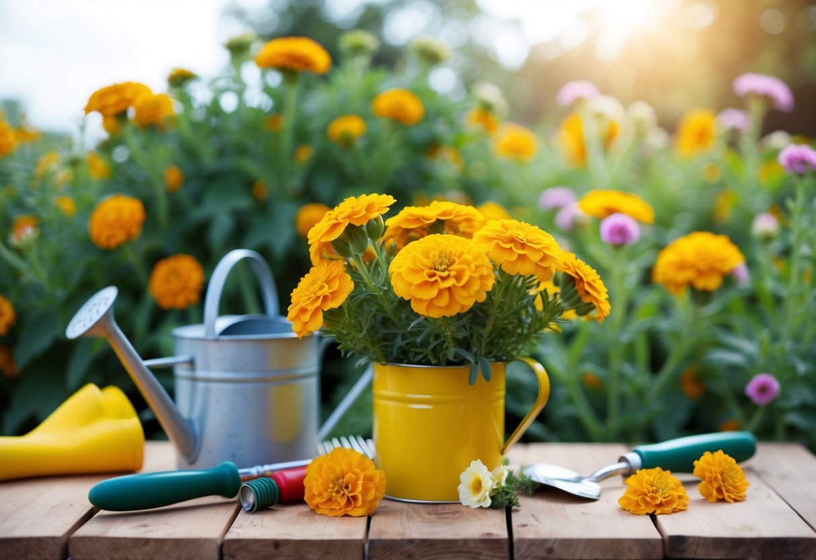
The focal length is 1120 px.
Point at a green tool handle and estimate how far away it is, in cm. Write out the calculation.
Position in the image: (165, 487)
Edges: (88, 499), (240, 478)
Apparent size = √((240 − 88)² + (499 − 478)²) = 153 px
Real size ≈ 12.2 cm
Depth = focal length × real size / apparent size = 1120 × 12.2 / 153 = 89.3 cm
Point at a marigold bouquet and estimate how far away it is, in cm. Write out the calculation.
Position in the image: (436, 285)
Edges: (302, 277), (605, 295)
Apparent size = √((605 − 302)² + (295 − 277)²) = 304 px
Real size ≈ 24.3 cm
Depth = focal length × real size / apparent size = 1120 × 24.3 / 304 = 89.5 cm
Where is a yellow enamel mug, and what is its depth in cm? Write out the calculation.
Position in the image: (441, 425)
Edges: (375, 460), (546, 375)
Apparent size = √((546 − 375)² + (460 − 375)²) = 191 px
Real size ≈ 15.7 cm
Depth = focal length × real size / apparent size = 1120 × 15.7 / 191 = 92.1 cm
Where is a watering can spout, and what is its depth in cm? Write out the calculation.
Position in the image: (135, 367)
Edges: (87, 302), (198, 453)
Apparent size = √((198 − 87)² + (453 − 302)²) = 187 px
Real size ≈ 16.2 cm
Depth = focal length × real size / apparent size = 1120 × 16.2 / 187 = 97.0 cm
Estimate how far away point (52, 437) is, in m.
1.006
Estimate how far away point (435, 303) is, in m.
0.835
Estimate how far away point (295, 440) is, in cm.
101.6
